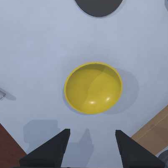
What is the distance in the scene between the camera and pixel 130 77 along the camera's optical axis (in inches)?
9.14

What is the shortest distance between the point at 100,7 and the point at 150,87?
0.675 feet

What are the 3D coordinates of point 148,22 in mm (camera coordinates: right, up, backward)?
(122, 115, -187)

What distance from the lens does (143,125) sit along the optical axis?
0.983 feet

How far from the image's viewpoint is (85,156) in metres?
0.342

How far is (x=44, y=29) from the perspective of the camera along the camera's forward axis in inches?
7.37

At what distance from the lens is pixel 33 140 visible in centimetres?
29.7

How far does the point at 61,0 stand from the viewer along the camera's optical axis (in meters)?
0.171

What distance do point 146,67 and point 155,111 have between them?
14.1cm

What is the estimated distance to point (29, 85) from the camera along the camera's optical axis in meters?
0.229

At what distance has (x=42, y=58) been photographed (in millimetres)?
208

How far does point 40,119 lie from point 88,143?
158 millimetres

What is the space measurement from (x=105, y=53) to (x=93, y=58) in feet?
0.083

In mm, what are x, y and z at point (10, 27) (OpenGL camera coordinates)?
(-119, 92, -185)
